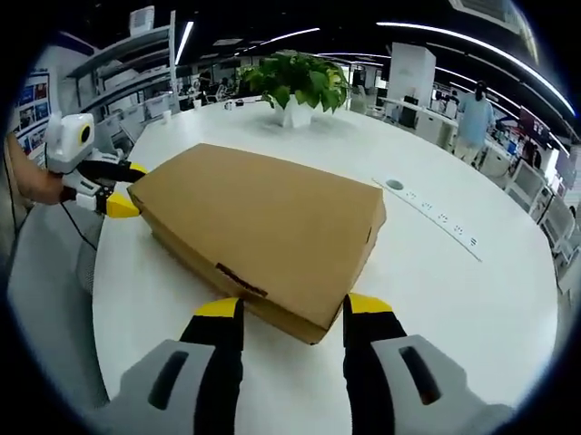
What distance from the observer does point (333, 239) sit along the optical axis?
5.12 inches

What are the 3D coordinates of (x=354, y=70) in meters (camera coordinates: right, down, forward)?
(2.030, -4.663, 4.638)

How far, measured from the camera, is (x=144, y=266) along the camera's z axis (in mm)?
208

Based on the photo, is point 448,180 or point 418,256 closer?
point 418,256

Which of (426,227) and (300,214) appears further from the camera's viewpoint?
(426,227)

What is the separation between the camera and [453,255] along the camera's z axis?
0.220 metres

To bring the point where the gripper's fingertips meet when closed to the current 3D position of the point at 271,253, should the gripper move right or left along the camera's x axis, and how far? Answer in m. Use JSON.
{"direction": "left", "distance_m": 0.024}

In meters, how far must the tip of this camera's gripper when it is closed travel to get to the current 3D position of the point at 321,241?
0.038

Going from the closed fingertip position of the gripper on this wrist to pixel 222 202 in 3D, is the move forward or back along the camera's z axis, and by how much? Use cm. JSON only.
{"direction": "forward", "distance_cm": 3.6}

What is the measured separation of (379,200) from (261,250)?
0.116 metres

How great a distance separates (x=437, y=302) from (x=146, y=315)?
35.8 centimetres

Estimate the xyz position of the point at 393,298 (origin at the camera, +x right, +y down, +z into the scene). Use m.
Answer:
(0.118, 0.098, 0.184)

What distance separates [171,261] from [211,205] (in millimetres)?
133

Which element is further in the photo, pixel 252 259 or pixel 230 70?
pixel 230 70

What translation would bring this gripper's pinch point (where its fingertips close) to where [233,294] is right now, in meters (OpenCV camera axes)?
(-0.055, 0.006, 0.003)

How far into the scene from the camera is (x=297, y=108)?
23.34 inches

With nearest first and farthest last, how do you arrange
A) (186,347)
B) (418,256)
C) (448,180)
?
1. (186,347)
2. (418,256)
3. (448,180)

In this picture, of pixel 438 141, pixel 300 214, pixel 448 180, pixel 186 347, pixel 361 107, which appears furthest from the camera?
pixel 361 107

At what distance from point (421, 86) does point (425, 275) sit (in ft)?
18.228

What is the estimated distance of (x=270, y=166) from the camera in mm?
208

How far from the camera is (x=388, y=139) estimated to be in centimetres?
60.9

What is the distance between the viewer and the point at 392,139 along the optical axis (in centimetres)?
61.5

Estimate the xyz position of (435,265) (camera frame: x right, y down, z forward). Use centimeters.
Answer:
(20.6, 7.5, 21.0)

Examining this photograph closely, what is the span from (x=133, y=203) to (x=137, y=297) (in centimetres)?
12.5

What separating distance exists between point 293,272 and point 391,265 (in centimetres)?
17.1

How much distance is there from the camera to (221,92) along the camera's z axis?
406.4 cm

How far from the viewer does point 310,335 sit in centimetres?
10.2
